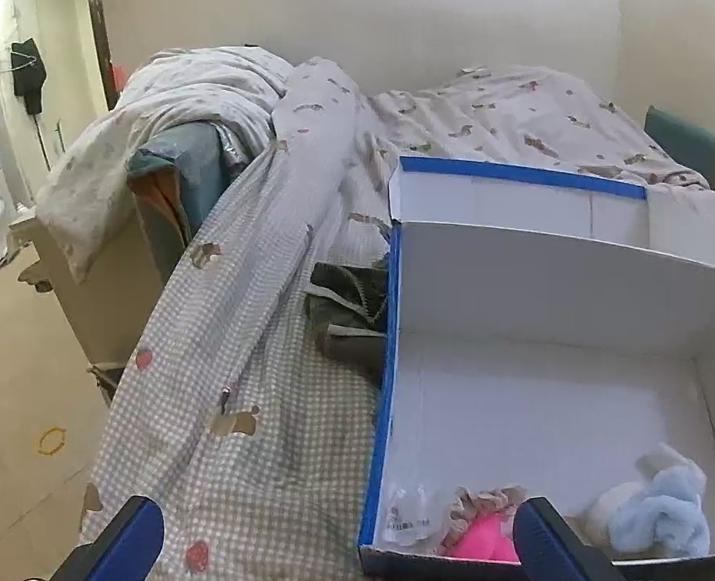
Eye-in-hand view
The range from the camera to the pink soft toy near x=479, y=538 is 0.224 metres.
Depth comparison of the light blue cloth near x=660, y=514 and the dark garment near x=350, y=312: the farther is the dark garment.
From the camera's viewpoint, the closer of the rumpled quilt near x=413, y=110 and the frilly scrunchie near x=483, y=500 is the frilly scrunchie.
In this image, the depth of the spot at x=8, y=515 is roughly 0.723 metres.
